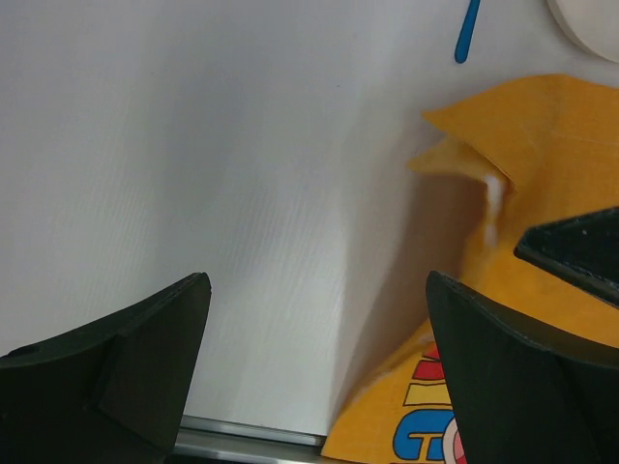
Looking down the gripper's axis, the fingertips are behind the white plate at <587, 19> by 27.0 centimetres.
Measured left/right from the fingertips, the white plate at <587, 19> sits 23.2 centimetres to the right.
